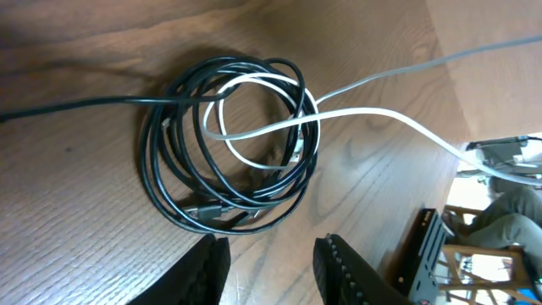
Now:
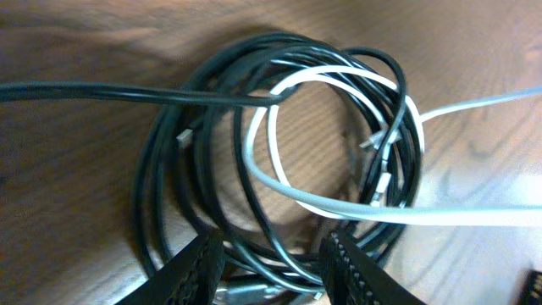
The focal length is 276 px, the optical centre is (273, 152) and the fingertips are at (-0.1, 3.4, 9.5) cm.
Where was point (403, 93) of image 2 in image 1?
[303, 87]
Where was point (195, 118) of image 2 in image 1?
[171, 112]
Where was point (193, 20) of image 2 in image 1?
[164, 51]
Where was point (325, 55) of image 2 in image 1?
[251, 67]
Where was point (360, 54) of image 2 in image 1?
[276, 62]
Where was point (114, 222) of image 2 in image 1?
[131, 172]
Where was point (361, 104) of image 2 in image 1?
[280, 95]
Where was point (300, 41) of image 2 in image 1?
[233, 60]
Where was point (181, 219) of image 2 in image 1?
[168, 169]
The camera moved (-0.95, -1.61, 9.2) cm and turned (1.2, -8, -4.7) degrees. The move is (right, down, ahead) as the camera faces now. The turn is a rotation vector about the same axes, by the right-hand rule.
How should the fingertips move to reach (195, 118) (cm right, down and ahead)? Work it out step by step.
Match in image 1: (171, 112)
Lens distortion: small
Corrected for the turn = (171, 112) rotated by (-1.2, 8, 4.7) degrees = (216, 113)
Parallax in x = 216 - 195 = 21 px
Pixels from centre = 216 - 273 = -57 px
Depth = (focal length * move right - pixels from centre * move ahead) / parallax = (276 * (-0.95) - (-57) * 9.2) / 21 = (-262.2 - (-524.4)) / 21 = 262.2 / 21 = 12.5 cm
Right of the camera = (x - centre x) * depth / focal length = (195 - 273) * 12.5 / 276 = -3.5 cm
Down from the camera = (y - centre y) * depth / focal length = (118 - 152) * 12.5 / 276 = -1.5 cm
From the fingertips = (right, down, depth) - fingertips = (-3.5, -1.5, 12.5) - (-0.1, 3.4, 9.5) = (-3.4, -4.9, 3.0) cm
If I closed now, would that point be between the fingertips? no
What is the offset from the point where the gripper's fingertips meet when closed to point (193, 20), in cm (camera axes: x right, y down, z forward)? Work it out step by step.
Match in image 1: (164, 51)
Lens distortion: small
Corrected for the turn = (164, 51) rotated by (-1.2, 8, 4.7) degrees = (215, 55)
Parallax in y = 55 - 20 = 35 px
Pixels from centre = 55 - 152 = -97 px
Depth = (focal length * move down - pixels from centre * move ahead) / parallax = (276 * (-1.61) - (-97) * 9.2) / 35 = (-444.36 - (-892.4)) / 35 = 448.04 / 35 = 12.8 cm
Right of the camera = (x - centre x) * depth / focal length = (193 - 273) * 12.8 / 276 = -3.7 cm
Down from the camera = (y - centre y) * depth / focal length = (20 - 152) * 12.8 / 276 = -6.1 cm
From the fingertips = (right, down, depth) - fingertips = (-3.7, -6.1, 12.8) - (-0.1, 3.4, 9.5) = (-3.6, -9.5, 3.3) cm
If I closed now, would that point be between the fingertips? no
